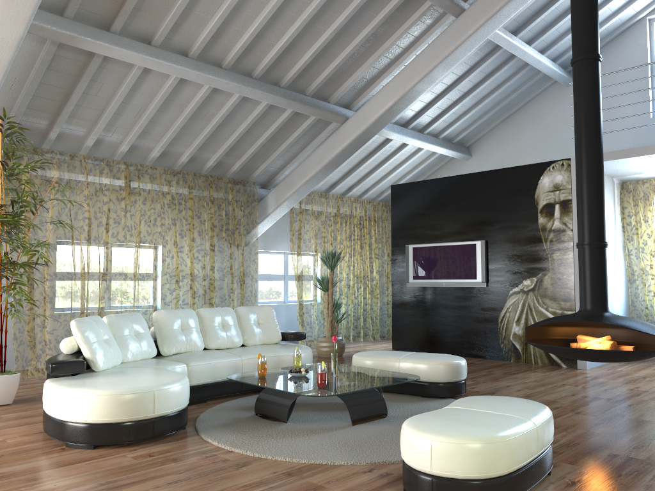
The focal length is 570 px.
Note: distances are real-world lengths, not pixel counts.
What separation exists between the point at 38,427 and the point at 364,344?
620cm

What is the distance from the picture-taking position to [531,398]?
5.14 m

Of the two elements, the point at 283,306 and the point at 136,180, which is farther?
the point at 136,180

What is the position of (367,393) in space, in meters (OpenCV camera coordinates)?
(0.30, 1.09, 4.19)

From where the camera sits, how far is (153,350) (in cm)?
507

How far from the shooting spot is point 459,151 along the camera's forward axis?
31.7ft

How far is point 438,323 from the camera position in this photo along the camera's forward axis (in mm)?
8327

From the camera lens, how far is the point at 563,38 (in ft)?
26.1

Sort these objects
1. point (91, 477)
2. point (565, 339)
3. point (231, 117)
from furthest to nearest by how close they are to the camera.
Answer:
point (231, 117)
point (565, 339)
point (91, 477)

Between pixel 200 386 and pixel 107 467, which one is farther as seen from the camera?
pixel 200 386

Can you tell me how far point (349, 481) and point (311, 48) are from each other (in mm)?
4995

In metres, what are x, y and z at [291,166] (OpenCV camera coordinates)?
(-0.54, -1.20, 8.63)

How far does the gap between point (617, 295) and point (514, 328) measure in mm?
1569

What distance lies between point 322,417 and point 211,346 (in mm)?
1632

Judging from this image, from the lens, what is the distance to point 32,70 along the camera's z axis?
554 cm

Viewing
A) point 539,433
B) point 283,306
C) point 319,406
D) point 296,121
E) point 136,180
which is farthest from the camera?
point 136,180

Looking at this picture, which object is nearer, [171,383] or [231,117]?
[171,383]

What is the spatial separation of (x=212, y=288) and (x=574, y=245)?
11.0m

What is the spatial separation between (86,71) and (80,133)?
1071 millimetres

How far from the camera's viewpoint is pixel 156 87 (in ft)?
20.7

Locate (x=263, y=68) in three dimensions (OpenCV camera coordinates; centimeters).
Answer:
(-73, -203, 650)

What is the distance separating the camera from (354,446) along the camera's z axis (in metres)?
3.59

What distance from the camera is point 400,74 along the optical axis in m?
7.00
